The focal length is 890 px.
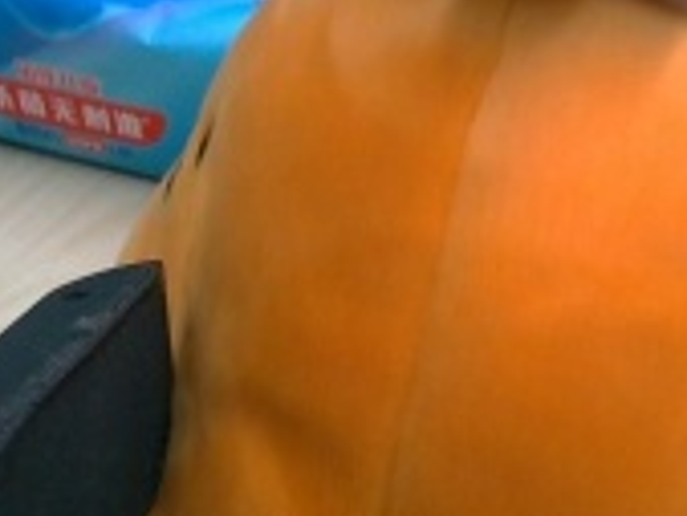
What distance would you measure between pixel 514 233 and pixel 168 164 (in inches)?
7.88

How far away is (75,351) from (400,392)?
0.027 m

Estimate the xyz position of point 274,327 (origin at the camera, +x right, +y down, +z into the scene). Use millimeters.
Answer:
(-6, 6, 82)

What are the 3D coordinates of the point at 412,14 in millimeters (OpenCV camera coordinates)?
(7, -23, 82)

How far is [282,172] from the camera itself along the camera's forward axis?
83 mm

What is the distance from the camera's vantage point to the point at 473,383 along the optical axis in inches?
2.88

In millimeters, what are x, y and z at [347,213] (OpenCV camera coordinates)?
(1, -4, 79)

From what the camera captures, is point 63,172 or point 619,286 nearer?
point 619,286

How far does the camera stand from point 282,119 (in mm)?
84

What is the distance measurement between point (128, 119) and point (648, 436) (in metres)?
0.208

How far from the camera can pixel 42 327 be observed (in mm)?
81

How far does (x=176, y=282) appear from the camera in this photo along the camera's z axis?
0.319 ft

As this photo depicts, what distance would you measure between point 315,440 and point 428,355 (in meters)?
0.013

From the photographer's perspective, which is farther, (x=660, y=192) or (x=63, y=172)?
(x=63, y=172)

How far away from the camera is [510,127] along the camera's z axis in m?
0.076

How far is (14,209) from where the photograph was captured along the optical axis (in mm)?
263

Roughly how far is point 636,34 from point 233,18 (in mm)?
170

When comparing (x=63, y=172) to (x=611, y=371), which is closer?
(x=611, y=371)

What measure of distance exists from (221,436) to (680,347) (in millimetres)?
43

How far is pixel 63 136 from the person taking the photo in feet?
0.876

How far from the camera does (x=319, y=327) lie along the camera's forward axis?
3.12 inches
